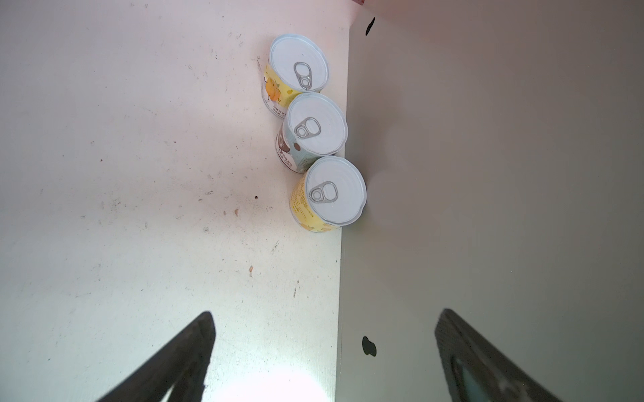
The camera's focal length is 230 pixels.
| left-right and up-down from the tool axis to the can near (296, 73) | 29 mm left and 91 mm up. |
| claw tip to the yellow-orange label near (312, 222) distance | 163 mm. |
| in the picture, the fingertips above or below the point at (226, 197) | Below. |
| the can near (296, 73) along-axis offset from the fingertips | 236 mm. |
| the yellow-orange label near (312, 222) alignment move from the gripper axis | 11 mm left and 50 mm down. |
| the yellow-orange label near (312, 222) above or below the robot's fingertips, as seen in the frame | Above. |
